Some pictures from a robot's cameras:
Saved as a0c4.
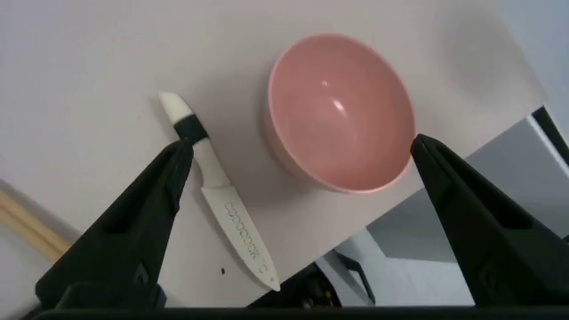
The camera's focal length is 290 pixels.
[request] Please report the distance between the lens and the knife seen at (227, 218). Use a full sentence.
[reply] The distance between the lens and the knife seen at (227, 218) is 0.256 meters.
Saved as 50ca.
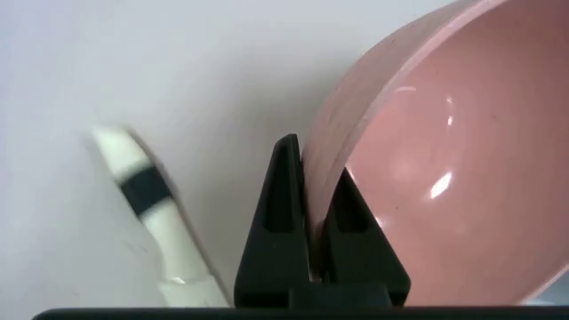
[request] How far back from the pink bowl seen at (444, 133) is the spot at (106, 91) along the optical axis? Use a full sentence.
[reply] Compared with the pink bowl seen at (444, 133), the spot at (106, 91) is farther from the lens by 0.050 meters.
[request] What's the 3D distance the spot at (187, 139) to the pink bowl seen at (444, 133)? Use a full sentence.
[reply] A straight line from the spot at (187, 139) to the pink bowl seen at (444, 133) would be 0.158 meters long.
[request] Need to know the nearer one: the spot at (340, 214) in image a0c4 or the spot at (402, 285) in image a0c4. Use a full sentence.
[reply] Between the spot at (340, 214) in image a0c4 and the spot at (402, 285) in image a0c4, the one that comes first in depth is the spot at (340, 214) in image a0c4.
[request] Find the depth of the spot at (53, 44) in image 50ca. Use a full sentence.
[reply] Seen from the camera, the spot at (53, 44) in image 50ca lies at a depth of 0.195 meters.
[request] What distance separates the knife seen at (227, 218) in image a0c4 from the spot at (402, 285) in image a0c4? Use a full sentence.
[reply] The knife seen at (227, 218) in image a0c4 and the spot at (402, 285) in image a0c4 are 1.129 meters apart.
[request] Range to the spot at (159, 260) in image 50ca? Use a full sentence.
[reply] The spot at (159, 260) in image 50ca is at a depth of 0.171 meters.
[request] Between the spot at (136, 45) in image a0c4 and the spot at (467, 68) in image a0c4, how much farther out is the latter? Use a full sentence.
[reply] The camera's distance to the spot at (467, 68) in image a0c4 is greater than its distance to the spot at (136, 45) in image a0c4 by 0.186 meters.
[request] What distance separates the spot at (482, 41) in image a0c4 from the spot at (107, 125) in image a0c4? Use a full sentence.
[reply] The vector from the spot at (482, 41) in image a0c4 to the spot at (107, 125) in image a0c4 has a length of 0.586 meters.
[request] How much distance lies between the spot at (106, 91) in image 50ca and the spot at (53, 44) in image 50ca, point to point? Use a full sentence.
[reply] From the spot at (106, 91) in image 50ca to the spot at (53, 44) in image 50ca it is 0.047 meters.
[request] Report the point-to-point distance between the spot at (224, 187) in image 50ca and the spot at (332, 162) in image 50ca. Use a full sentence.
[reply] Between the spot at (224, 187) in image 50ca and the spot at (332, 162) in image 50ca, the distance is 0.134 meters.
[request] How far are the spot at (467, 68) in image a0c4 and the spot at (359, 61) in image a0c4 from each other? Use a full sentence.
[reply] The spot at (467, 68) in image a0c4 and the spot at (359, 61) in image a0c4 are 0.287 meters apart.
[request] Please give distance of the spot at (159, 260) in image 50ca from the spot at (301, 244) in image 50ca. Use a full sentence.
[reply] distance from the spot at (159, 260) in image 50ca to the spot at (301, 244) in image 50ca is roughly 0.129 meters
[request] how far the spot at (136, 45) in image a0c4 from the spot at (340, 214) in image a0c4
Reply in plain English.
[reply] Straight-line distance, the spot at (136, 45) in image a0c4 to the spot at (340, 214) in image a0c4: 0.263 meters.
